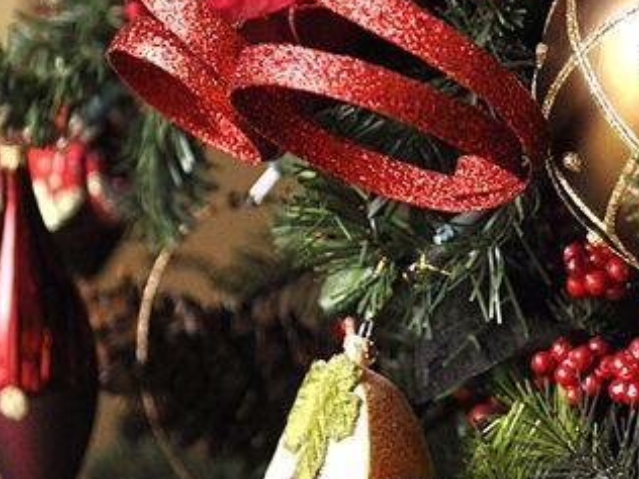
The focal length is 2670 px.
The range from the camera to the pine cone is ninety-eight centimetres.
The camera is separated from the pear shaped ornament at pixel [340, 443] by seventy-two centimetres.
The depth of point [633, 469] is seventy-one centimetres.
